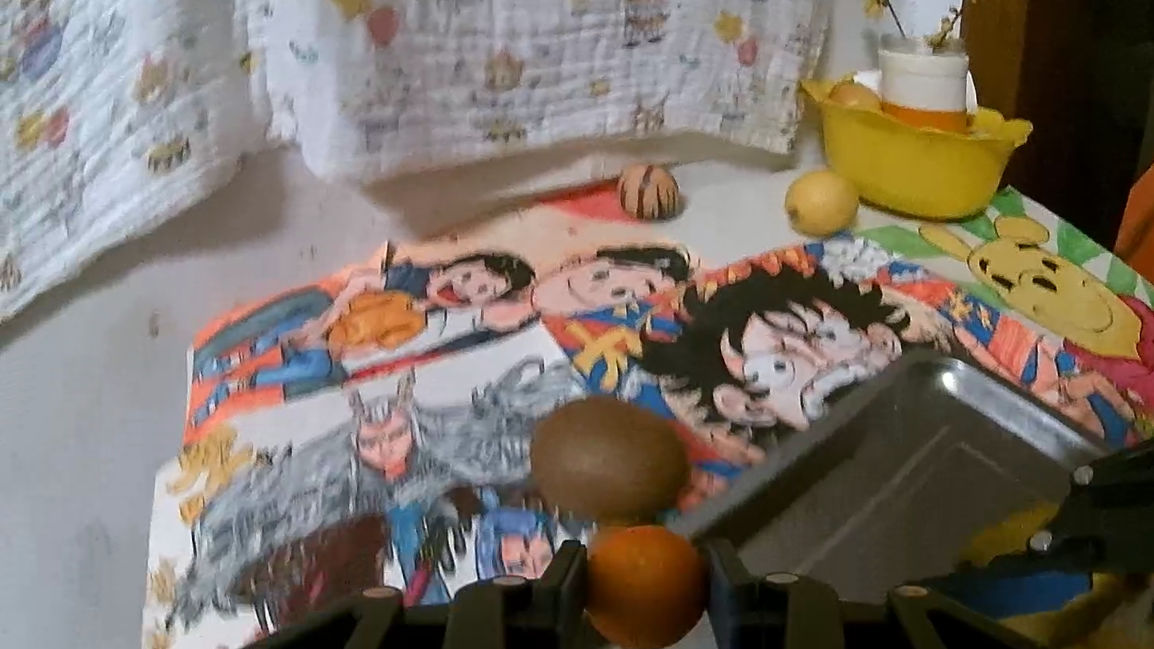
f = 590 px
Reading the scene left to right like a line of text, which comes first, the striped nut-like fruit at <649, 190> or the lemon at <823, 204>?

the striped nut-like fruit

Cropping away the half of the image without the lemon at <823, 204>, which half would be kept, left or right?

right

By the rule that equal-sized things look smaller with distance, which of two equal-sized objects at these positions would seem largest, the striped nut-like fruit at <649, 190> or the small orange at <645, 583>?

the small orange

